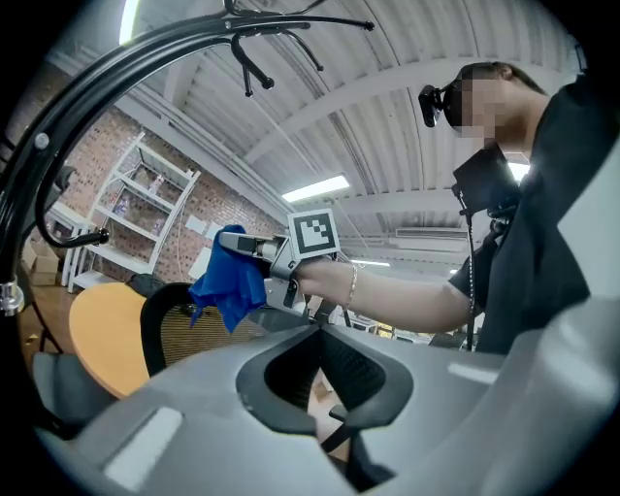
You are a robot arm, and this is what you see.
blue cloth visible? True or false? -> True.
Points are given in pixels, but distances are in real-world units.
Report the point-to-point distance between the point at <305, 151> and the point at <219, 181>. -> ~1.62 m
